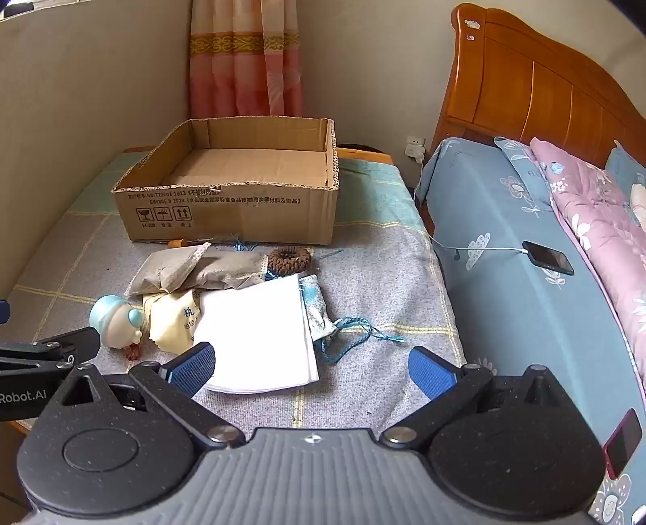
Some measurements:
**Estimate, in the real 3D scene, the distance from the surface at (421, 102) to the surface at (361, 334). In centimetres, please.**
approx. 123.5 centimetres

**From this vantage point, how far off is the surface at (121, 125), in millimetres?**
approx. 488 millimetres

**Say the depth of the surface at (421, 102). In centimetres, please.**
approx. 109.3 centimetres

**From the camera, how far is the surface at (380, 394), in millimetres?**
approx. 226 millimetres

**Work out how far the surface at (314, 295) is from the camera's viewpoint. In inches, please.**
approx. 10.6 inches

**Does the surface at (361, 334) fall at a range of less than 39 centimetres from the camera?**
yes

